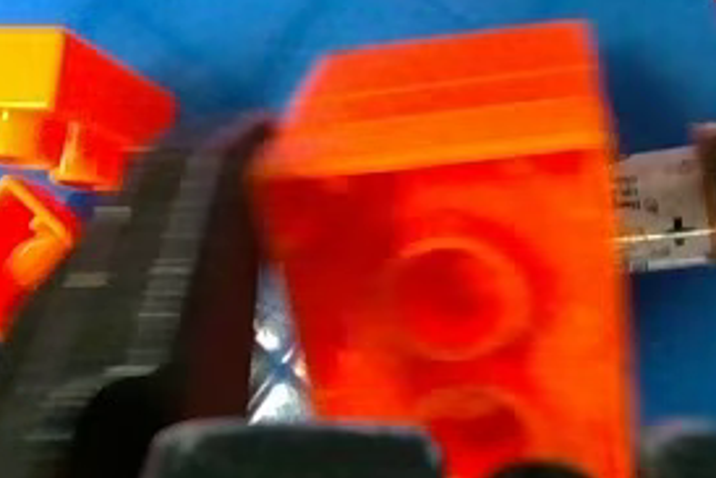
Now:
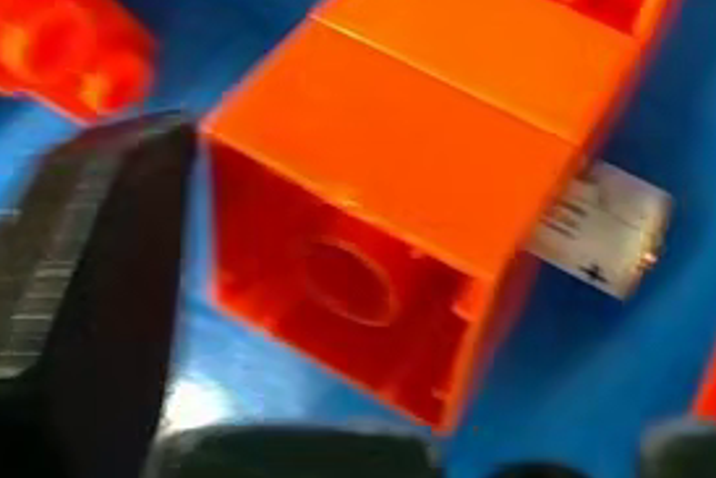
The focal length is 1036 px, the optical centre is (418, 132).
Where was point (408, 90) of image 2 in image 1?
out of view
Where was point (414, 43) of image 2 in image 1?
out of view
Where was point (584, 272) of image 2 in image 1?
out of view
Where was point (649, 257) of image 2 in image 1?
out of view
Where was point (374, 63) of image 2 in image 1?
out of view
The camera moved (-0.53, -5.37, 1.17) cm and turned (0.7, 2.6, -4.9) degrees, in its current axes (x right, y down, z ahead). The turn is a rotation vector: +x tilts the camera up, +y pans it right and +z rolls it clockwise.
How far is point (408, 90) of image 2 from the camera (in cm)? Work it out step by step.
Match in image 1: out of view, so can't triangulate
Depth ≈ 10.4 cm
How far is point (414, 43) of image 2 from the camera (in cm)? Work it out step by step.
Match in image 1: out of view, so can't triangulate
Depth ≈ 10.8 cm
